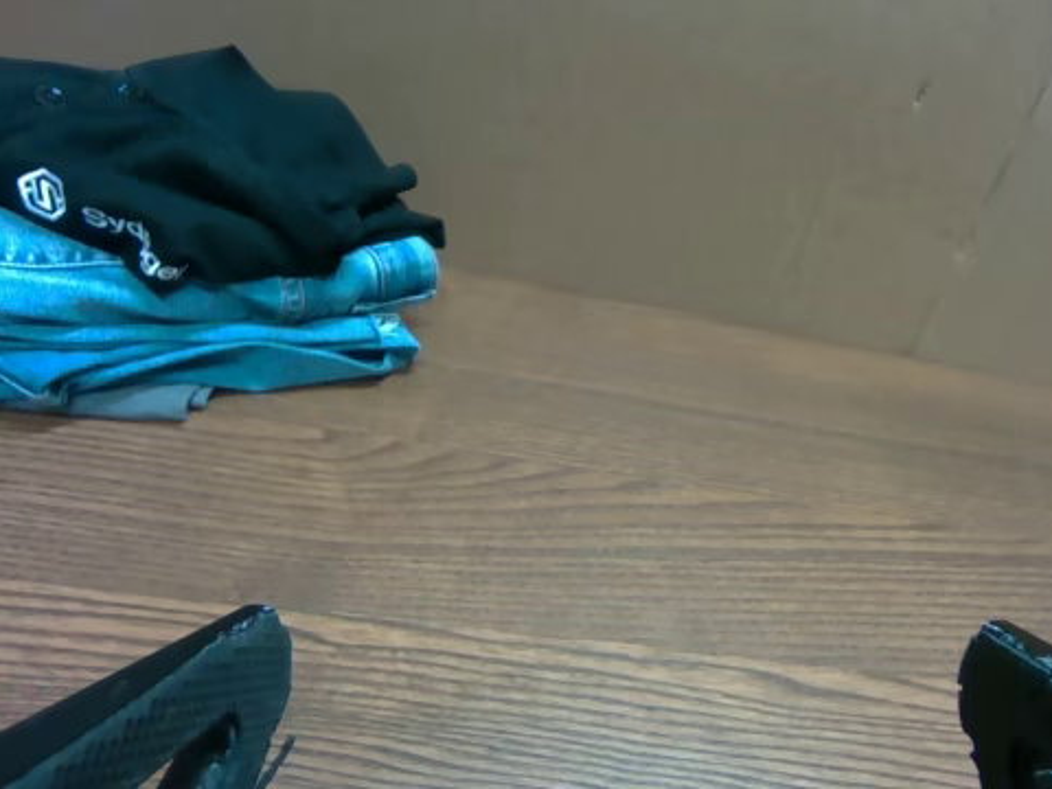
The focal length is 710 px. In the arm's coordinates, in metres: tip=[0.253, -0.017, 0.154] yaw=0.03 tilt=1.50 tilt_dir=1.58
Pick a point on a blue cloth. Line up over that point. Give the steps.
Blue cloth: pixel (55, 338)
Spot straight below the gripper: below the picture
Offset right in the picture ≈ -0.235 m
Offset up in the picture ≈ 0.222 m
Picture right, in the arm's axes = (cos(yaw), sin(yaw)) = (cos(0.03), sin(0.03)) = (1.000, 0.030)
Picture up, in the arm's axes = (-sin(yaw), cos(yaw)) = (-0.030, 1.000)
Move = offset right × picture right + offset up × picture up = -0.235 × (1.000, 0.030) + 0.222 × (-0.030, 1.000) = (-0.242, 0.215) m
Goal = tip + move = (0.253, -0.017) + (-0.242, 0.215) = (0.011, 0.198) m
Distance to move = √((-0.242)² + 0.215²) = 0.324 m
Lined up before moving (within 0.02 m)? 0.324 ≥ 0.02, so no
